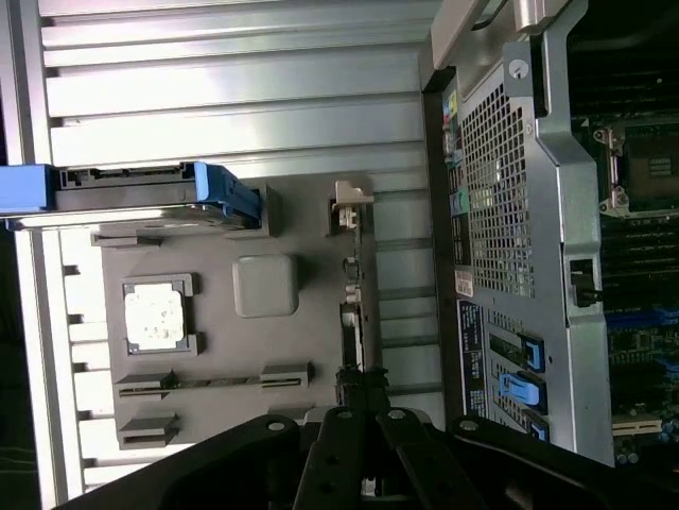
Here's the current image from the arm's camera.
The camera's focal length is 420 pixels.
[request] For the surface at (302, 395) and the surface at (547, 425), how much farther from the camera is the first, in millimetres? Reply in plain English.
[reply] That's about 139 mm.
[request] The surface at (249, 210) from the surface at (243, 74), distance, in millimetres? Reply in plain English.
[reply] Just about 139 mm.
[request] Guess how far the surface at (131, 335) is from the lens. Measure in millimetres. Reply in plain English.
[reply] I'd estimate 316 mm.
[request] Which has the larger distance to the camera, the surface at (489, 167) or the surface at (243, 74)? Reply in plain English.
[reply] The surface at (243, 74) sits farther back.
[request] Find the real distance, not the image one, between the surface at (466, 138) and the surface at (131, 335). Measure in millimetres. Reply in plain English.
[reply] roughly 282 mm
